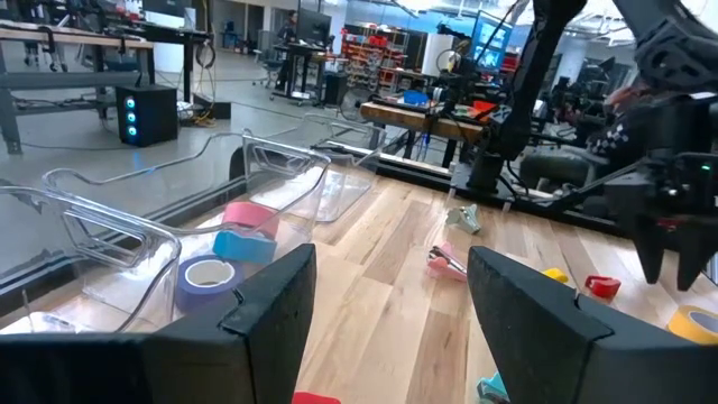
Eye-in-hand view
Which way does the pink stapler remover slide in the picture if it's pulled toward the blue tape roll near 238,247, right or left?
left
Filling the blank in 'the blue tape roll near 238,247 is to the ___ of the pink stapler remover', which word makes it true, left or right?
left
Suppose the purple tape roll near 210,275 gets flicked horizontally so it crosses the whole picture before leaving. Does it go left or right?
right
